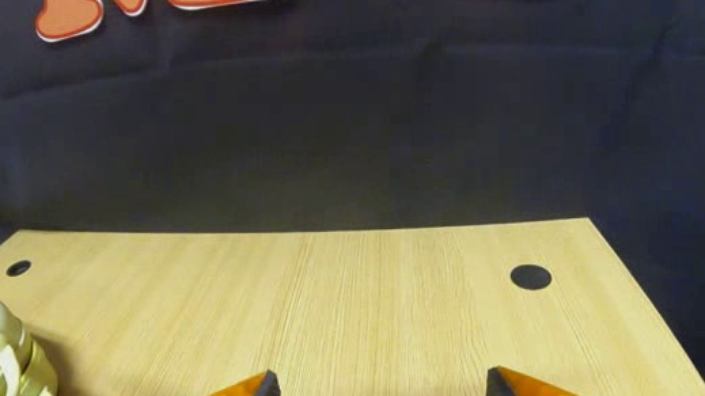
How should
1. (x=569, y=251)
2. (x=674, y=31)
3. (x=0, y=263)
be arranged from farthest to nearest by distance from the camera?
(x=0, y=263)
(x=569, y=251)
(x=674, y=31)

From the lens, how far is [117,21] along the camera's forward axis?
0.436 meters

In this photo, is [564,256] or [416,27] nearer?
[416,27]

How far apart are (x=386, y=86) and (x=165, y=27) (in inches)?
10.95

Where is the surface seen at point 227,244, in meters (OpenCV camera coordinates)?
(-0.194, 0.083, 0.656)

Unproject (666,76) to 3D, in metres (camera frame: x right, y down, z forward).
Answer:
(0.417, -0.183, 0.452)

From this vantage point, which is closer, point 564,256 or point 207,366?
point 207,366

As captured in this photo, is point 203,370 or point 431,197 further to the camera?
point 431,197

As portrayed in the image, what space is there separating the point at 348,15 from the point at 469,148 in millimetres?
245

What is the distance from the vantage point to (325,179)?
23.19 inches

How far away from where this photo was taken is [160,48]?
463 millimetres

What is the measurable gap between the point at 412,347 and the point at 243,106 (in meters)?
0.375

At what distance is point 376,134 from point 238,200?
0.230 metres

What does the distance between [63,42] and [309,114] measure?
357 millimetres

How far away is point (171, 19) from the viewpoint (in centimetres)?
43.9

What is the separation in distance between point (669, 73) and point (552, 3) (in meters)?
0.209

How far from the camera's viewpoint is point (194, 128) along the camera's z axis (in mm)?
537

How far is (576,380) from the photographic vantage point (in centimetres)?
35.9

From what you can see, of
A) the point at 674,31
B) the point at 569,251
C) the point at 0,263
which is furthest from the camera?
the point at 0,263

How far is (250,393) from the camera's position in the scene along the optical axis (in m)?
0.128

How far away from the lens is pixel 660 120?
1.610 ft

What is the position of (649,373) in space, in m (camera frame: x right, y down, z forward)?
(0.305, 0.209, 0.340)

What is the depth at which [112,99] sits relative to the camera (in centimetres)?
50.7
